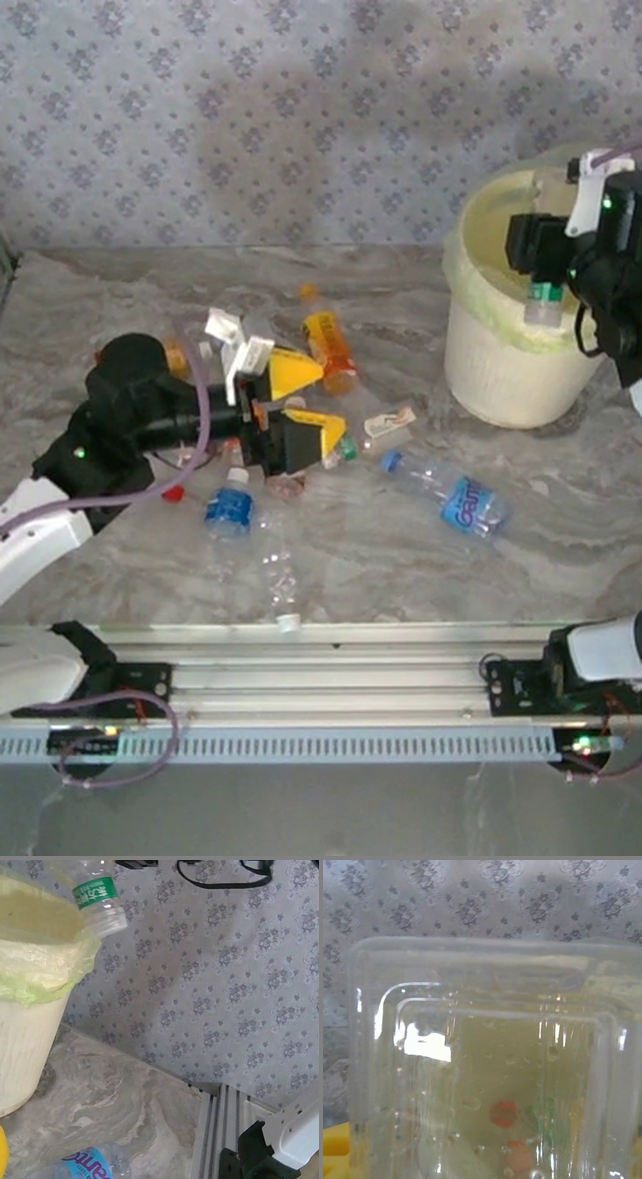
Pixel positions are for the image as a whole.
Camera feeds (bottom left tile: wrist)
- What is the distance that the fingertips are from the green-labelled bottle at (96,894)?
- Roughly 25.3 cm
